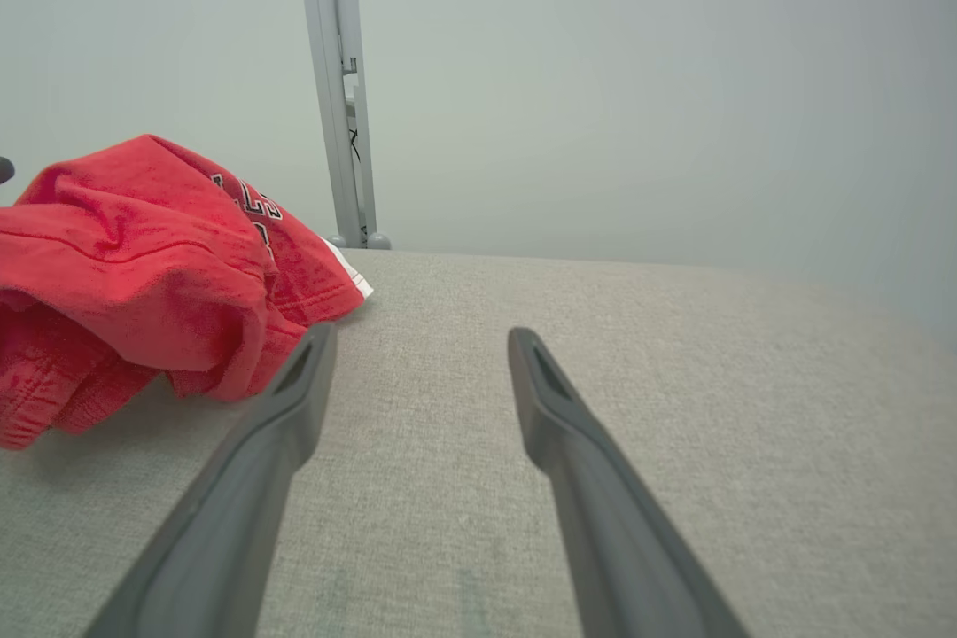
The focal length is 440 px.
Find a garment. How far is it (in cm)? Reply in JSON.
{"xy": [143, 273], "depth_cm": 15.2}
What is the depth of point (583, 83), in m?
0.55
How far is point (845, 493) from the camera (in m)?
0.19
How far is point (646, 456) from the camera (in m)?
0.21
